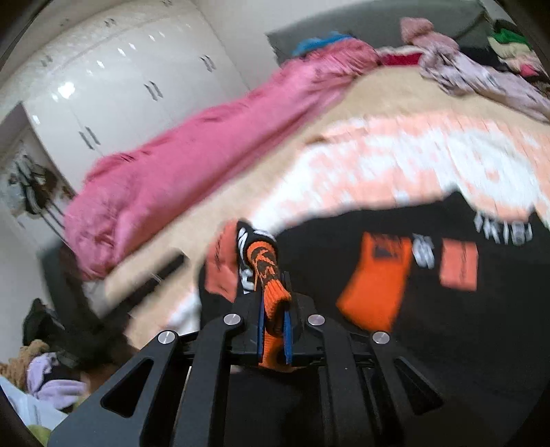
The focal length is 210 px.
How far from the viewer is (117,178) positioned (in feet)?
1.722

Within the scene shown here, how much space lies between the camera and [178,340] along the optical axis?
0.063m

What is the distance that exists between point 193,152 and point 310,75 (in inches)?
21.37

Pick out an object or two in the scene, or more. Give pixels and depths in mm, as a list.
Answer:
- small black garment (430, 344): 106 mm
- orange ribbed cuff (275, 298): 86 mm

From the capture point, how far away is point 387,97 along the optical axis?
53.4 centimetres

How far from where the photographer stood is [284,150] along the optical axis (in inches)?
21.16

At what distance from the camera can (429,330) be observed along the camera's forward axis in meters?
0.115

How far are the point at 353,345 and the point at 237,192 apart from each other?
440 mm

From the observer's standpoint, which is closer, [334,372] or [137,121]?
[334,372]

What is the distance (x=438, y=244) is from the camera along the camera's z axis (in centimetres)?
16.0

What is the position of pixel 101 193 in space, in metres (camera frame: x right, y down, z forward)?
(-0.539, -0.100, 0.492)

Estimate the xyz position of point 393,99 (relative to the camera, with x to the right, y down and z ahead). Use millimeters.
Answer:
(387, -407, 508)

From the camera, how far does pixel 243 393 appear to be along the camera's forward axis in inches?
5.52

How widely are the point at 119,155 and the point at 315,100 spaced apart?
756mm

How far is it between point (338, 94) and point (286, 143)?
0.409m

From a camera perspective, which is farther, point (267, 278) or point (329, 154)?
point (329, 154)

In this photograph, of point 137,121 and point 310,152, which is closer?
point 310,152

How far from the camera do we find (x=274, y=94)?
622mm
